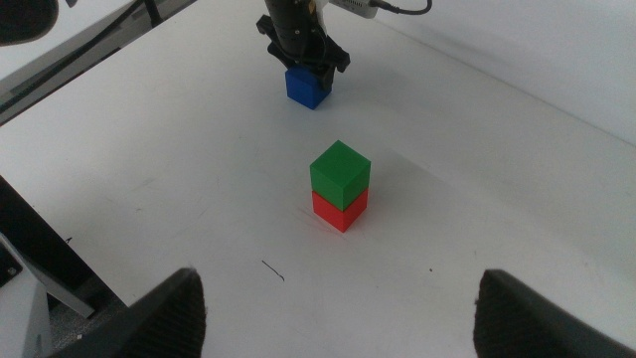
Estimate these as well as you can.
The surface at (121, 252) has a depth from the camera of 21.8 inches.
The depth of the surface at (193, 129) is 25.8 inches.
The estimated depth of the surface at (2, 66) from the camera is 29.0 inches.
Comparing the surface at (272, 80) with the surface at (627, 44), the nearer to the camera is the surface at (627, 44).
